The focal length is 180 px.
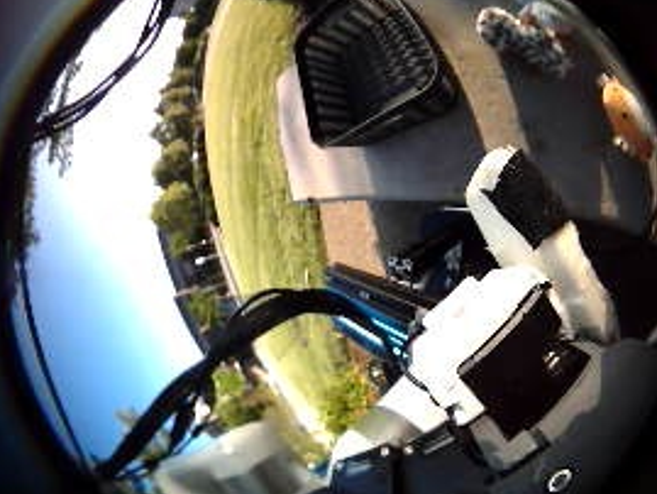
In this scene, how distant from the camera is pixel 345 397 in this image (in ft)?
5.092

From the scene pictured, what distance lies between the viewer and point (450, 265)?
0.519 metres

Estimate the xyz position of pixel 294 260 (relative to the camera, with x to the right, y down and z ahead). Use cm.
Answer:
(-44.9, 17.4, 241.1)

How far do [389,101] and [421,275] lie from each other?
15.18 inches

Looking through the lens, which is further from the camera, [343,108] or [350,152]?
[350,152]

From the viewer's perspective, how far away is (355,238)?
139.3 cm

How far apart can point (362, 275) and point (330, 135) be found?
1.069 feet

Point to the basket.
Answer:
[384, 64]

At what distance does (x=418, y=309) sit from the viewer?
0.778 feet

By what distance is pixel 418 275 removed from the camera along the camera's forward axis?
0.985 ft

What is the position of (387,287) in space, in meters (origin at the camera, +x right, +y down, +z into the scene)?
(0.099, 0.069, 0.301)

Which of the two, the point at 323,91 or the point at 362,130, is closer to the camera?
the point at 362,130

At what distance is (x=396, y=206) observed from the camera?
3.372ft

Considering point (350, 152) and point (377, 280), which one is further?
point (350, 152)

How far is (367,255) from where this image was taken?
1.336 metres

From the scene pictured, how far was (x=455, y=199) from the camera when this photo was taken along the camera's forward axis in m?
0.317

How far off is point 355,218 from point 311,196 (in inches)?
26.57

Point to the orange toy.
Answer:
(621, 113)

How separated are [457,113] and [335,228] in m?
1.316
